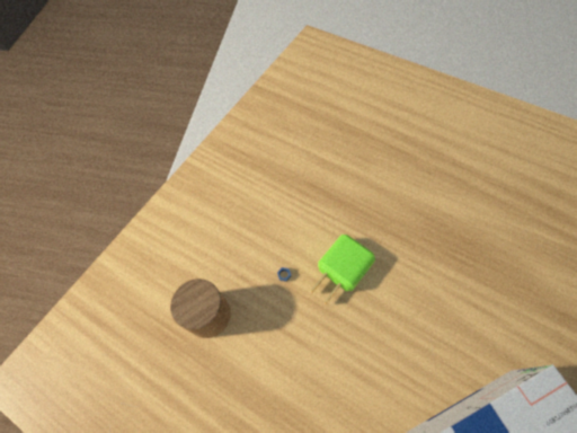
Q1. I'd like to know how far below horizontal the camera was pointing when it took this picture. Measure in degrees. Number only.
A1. 62

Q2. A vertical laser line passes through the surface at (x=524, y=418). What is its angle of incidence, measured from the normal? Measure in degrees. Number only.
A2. 0

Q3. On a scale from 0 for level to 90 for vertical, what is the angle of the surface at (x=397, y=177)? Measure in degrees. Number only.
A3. 0

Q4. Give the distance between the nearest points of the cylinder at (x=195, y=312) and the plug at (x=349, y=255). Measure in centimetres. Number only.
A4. 6.1

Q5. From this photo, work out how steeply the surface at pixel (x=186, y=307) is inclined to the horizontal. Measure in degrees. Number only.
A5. 0

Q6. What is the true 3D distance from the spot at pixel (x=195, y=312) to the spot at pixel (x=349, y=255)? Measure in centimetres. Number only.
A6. 11.5

